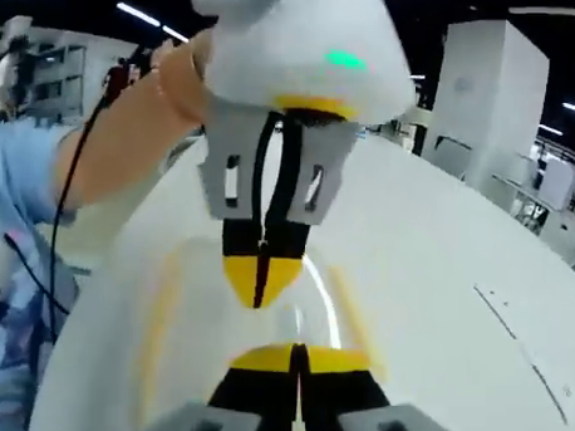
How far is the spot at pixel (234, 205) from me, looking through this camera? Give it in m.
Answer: About 0.139 m
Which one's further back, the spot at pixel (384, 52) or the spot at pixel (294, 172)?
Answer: The spot at pixel (294, 172)
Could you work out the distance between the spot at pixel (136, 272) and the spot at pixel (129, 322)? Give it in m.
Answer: About 0.081 m
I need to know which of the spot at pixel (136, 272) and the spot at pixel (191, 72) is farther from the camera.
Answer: The spot at pixel (136, 272)
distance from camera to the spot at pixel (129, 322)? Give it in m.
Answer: About 0.217 m
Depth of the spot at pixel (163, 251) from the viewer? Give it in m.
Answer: About 0.327 m
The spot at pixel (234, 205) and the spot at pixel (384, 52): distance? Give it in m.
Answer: About 0.104 m
